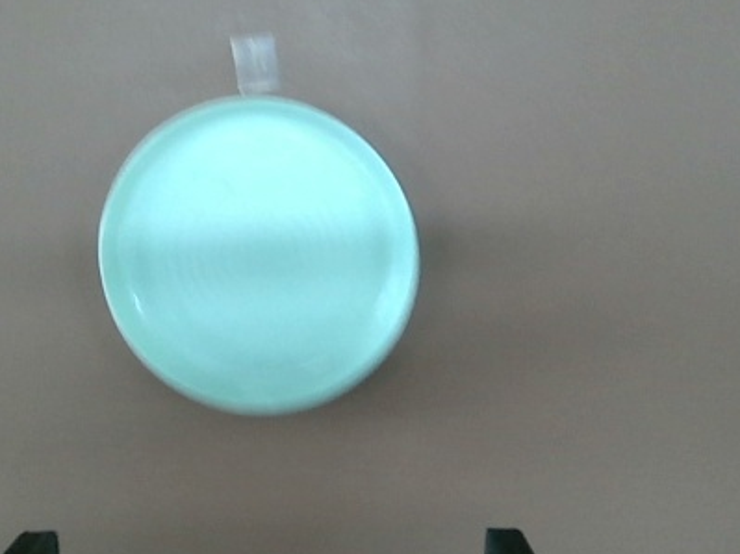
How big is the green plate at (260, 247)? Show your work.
Real span ≈ 19.2 cm
Opposite edges: (142, 140), (372, 370)
Span in the image = √((372 - 142)² + (370 - 140)²) = 325 px
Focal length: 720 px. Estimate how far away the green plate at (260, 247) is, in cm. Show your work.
Depth = focal length · real span / span in the image = 720 · 19.2 / 325 = 42.5 cm
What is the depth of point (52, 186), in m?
0.423
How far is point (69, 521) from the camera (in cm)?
46.8
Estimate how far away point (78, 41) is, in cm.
40.6
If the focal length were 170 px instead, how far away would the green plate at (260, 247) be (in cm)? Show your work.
Depth = focal length · real span / span in the image = 170 · 19.2 / 325 = 10.0 cm
